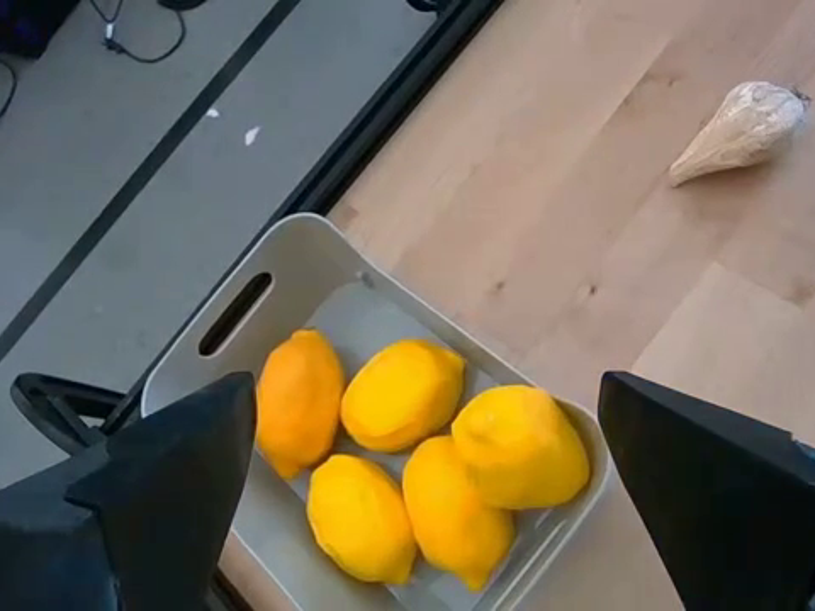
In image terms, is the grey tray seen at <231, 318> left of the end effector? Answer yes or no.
Yes

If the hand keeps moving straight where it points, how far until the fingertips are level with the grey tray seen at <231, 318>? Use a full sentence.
Ignoring sideways offset, the grey tray seen at <231, 318> is ahead of the fingertips along the tool axis by 186 mm.

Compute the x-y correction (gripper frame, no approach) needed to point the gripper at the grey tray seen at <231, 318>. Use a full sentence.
In the gripper's own frame, pointing the fingers straight at the grey tray seen at <231, 318> calls for a shift of 91 mm to the left and 52 mm down.

